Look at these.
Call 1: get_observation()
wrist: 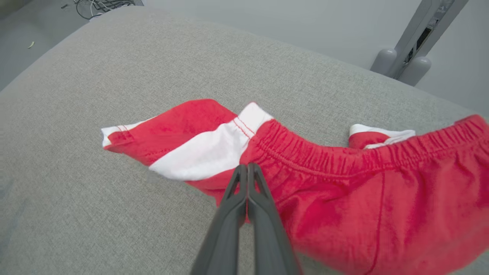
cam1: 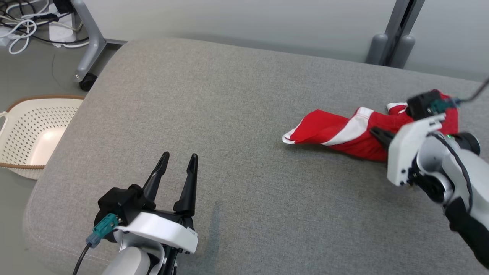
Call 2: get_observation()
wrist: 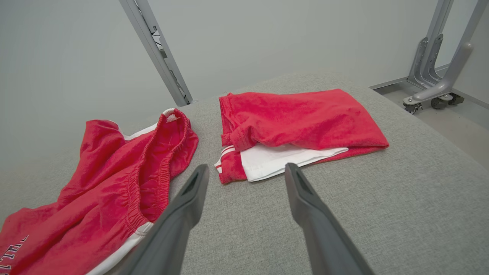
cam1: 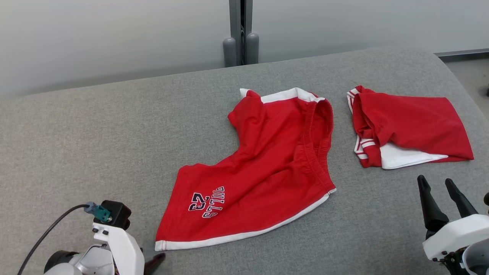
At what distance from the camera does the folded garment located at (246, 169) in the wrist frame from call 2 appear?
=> 22.7 centimetres.
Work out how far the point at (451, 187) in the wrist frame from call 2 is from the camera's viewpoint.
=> 18.4 centimetres.
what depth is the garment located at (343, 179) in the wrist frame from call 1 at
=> 13.7 centimetres.
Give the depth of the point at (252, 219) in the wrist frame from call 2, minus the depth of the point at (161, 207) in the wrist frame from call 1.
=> 2.8 centimetres.
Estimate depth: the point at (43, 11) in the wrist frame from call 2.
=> 47.2 centimetres.
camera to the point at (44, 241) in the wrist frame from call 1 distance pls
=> 18.3 centimetres.
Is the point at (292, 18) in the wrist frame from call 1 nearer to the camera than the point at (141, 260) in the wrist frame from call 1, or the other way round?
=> The point at (141, 260) in the wrist frame from call 1.
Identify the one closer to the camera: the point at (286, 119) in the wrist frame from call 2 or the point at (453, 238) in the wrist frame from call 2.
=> The point at (453, 238) in the wrist frame from call 2.
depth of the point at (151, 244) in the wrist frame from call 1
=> 16.2 centimetres.
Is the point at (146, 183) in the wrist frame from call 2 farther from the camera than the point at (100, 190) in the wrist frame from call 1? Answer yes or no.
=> Yes.
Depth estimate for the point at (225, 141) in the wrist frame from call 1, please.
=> 12.2 centimetres.
